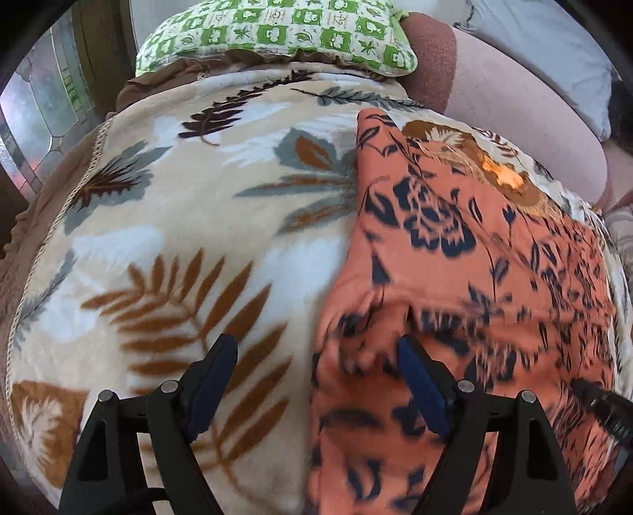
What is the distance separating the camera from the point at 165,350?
11.2 cm

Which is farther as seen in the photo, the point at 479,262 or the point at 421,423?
the point at 479,262

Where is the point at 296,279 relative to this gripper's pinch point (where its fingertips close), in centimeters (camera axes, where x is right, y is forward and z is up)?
(-1.0, 0.9, 2.9)

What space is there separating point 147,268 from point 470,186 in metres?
0.273

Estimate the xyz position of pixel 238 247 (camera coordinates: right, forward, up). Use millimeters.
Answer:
(-48, 146, 14)

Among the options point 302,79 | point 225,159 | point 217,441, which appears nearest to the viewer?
point 217,441

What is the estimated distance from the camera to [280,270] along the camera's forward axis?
141 mm

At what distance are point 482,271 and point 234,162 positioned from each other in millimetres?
208

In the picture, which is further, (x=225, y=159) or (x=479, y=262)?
(x=225, y=159)

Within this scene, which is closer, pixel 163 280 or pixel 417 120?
pixel 163 280

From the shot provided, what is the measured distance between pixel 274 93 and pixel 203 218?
0.646ft

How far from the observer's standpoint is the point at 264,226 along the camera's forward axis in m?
0.155

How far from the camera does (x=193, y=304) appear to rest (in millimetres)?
126

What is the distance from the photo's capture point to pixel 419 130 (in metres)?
0.246

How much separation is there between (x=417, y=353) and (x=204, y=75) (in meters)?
0.367

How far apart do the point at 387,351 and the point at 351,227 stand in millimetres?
88

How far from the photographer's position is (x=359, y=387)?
0.105 m

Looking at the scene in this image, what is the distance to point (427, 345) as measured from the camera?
0.362 ft

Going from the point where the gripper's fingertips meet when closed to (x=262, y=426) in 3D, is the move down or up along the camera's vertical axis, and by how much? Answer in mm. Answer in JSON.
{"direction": "down", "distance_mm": 42}

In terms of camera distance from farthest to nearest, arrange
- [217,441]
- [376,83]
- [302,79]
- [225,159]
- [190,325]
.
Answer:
[376,83] → [302,79] → [225,159] → [190,325] → [217,441]

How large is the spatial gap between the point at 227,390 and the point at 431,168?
0.227 metres

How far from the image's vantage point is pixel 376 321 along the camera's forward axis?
0.389ft

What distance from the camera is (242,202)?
163 mm

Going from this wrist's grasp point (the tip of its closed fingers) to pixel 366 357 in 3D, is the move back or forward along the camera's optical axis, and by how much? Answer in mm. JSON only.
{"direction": "back", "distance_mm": 23}

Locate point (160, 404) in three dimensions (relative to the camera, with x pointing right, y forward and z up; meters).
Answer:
(-0.051, 0.058, -0.044)

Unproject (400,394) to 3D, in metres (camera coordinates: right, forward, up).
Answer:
(0.043, 0.104, -0.063)

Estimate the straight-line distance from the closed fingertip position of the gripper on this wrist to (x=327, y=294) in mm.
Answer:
23
